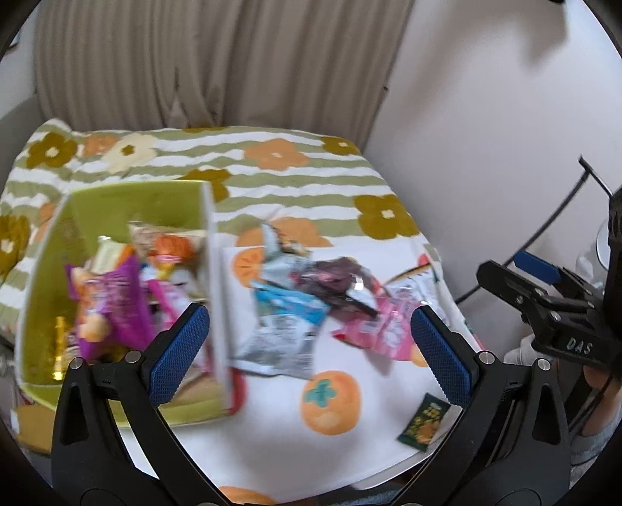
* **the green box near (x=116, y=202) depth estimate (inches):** 11.3
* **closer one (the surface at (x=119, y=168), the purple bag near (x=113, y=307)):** purple bag near (x=113, y=307)
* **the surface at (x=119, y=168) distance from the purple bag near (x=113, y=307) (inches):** 35.0
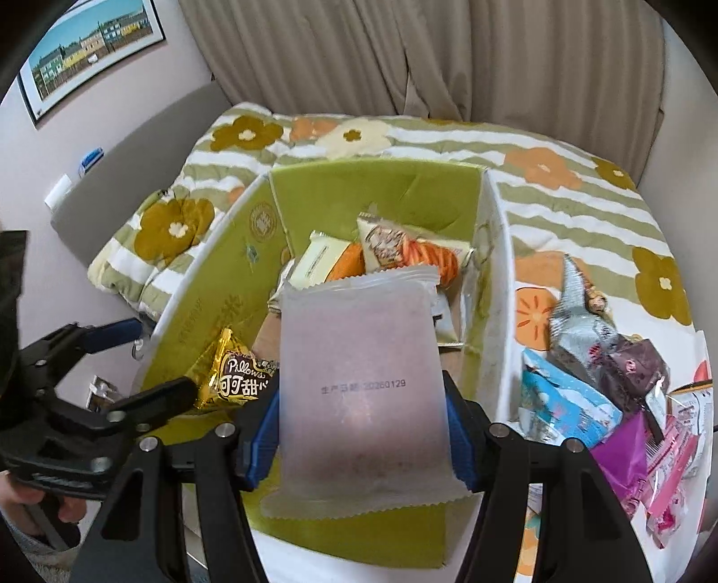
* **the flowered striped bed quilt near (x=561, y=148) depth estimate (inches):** 27.2
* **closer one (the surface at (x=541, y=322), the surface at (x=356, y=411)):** surface at (x=356, y=411)
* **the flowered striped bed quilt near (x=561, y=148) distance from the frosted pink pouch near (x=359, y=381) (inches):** 45.0
